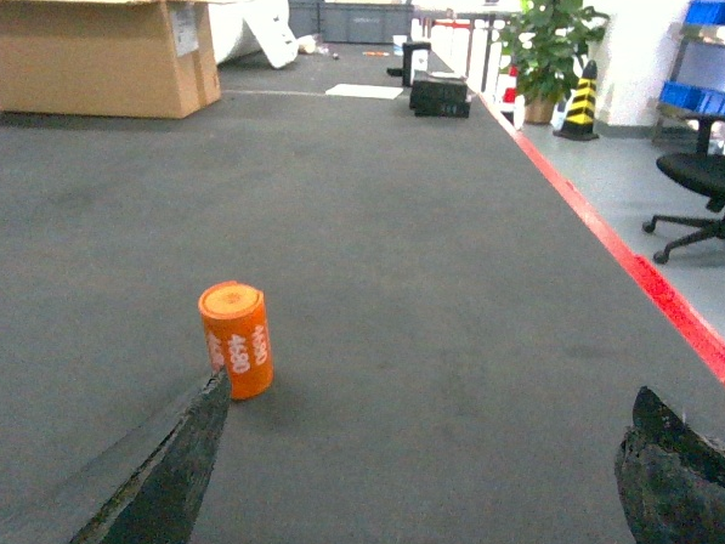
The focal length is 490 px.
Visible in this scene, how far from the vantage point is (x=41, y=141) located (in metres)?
0.98

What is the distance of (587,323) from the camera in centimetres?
47.3

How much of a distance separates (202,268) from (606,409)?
422 mm

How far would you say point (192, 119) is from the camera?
3.752 ft

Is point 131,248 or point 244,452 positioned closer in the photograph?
point 244,452

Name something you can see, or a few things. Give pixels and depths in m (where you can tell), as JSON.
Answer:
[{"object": "cap", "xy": [236, 340], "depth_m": 0.343}, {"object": "black-and-yellow cone", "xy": [577, 96]}, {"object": "potted plant", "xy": [553, 37]}, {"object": "black office chair", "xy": [706, 193]}]

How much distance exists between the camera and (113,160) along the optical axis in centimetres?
87.9

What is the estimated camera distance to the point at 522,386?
1.291ft

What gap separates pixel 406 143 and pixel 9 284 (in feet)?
2.40

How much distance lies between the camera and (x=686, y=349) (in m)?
0.44

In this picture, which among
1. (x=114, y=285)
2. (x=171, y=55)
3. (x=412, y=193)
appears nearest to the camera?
(x=114, y=285)

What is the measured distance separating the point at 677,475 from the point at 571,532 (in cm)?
25.5

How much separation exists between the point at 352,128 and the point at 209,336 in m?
0.85

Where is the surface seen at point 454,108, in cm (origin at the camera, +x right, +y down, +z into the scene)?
(22.6, -40.0, 119.3)

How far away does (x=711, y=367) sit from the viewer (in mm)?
421

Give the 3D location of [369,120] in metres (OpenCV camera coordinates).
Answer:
(0.018, -0.361, 1.166)

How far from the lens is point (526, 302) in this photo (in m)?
0.50

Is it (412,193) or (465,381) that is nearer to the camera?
(465,381)
